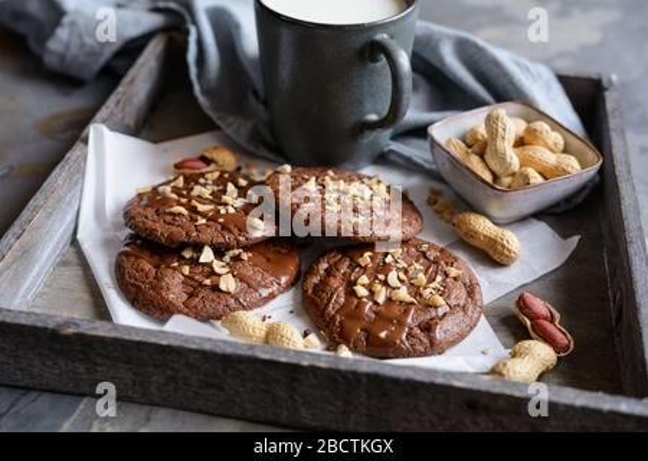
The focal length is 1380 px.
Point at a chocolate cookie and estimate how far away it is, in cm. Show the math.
Position in the image: (203, 277)
Opposite edges: (117, 281), (298, 272)
Apparent span = sqrt((298 - 117)**2 + (281 - 272)**2) = 181 px
Actual span ~ 9.4 cm
Distance from the camera = focal length * actual span / apparent span = 1380 * 9.4 / 181 = 71.7 cm
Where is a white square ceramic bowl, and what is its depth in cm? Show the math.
Position in the image: (501, 196)
Opposite edges: (432, 154), (591, 179)
Apparent span = sqrt((591 - 432)**2 + (179 - 154)**2) = 161 px
Actual span ~ 8.9 cm
Distance from the camera = focal length * actual span / apparent span = 1380 * 8.9 / 161 = 76.3 cm
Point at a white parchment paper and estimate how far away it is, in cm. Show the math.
Position in the image: (154, 164)
Opposite edges: (81, 203), (560, 264)
Apparent span = sqrt((560 - 81)**2 + (264 - 203)**2) = 483 px
Actual span ~ 26.7 cm
Distance from the camera = focal length * actual span / apparent span = 1380 * 26.7 / 483 = 76.3 cm
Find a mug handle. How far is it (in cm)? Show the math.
Position in the image: (398, 82)
Opposite edges: (388, 128), (392, 39)
Apparent span = sqrt((392 - 388)**2 + (128 - 39)**2) = 89 px
Actual span ~ 4.9 cm
Distance from the camera = focal length * actual span / apparent span = 1380 * 4.9 / 89 = 76.0 cm
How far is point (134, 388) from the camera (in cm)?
65.9
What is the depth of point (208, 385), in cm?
65.0
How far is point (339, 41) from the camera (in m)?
0.753
